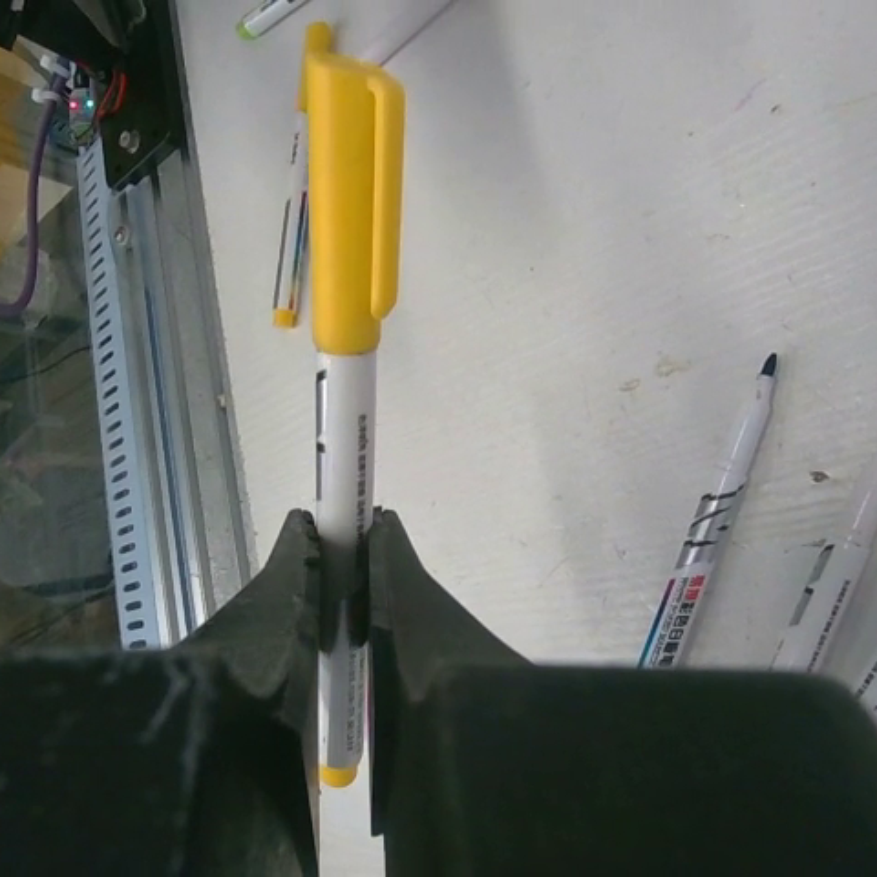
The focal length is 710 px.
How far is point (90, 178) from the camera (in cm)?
47.0
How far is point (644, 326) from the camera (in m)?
0.23
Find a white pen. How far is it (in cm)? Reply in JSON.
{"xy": [707, 534], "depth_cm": 20.7}
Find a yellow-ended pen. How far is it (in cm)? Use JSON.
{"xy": [355, 99], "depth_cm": 9.5}
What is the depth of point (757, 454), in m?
0.21
